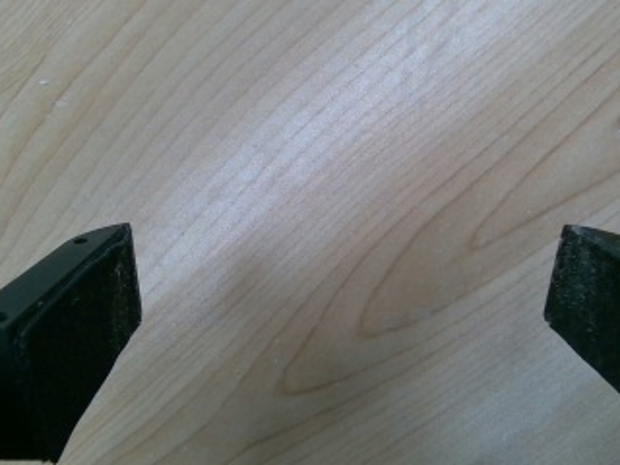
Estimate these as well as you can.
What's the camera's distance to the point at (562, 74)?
About 11.6 cm.
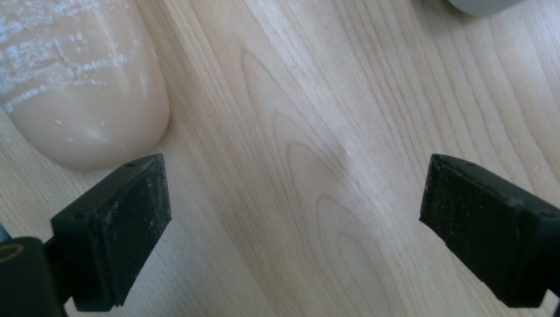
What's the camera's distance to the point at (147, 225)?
About 7.9 cm.
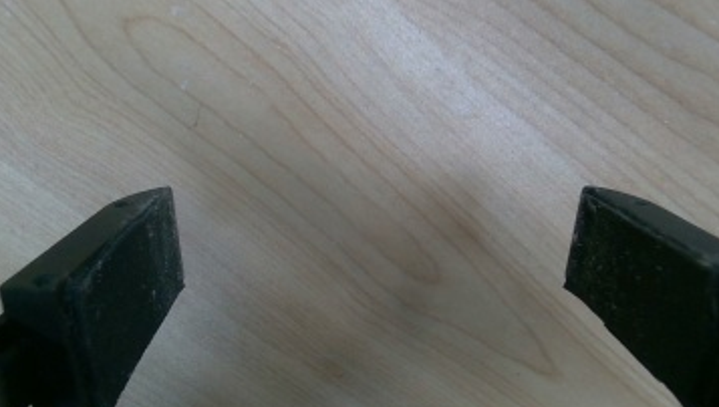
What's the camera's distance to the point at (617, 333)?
About 8.2 cm.
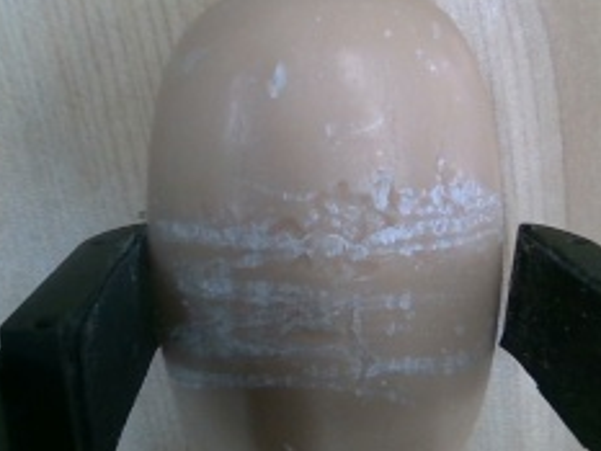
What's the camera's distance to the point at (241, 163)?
About 7.3 cm.
